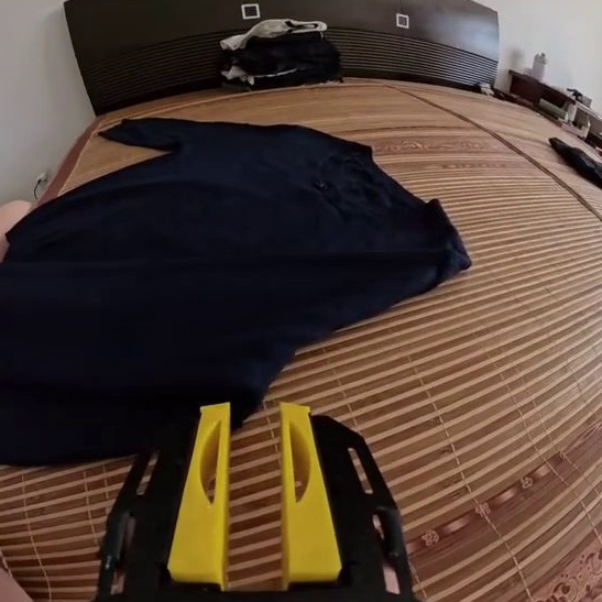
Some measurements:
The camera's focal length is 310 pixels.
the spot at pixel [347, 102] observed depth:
34.9 inches
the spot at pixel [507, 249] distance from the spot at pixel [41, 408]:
23.8 inches
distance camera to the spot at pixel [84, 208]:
19.0 inches
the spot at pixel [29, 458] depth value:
7.5 inches
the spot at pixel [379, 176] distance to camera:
20.3 inches
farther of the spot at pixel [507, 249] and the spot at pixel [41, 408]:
the spot at pixel [507, 249]
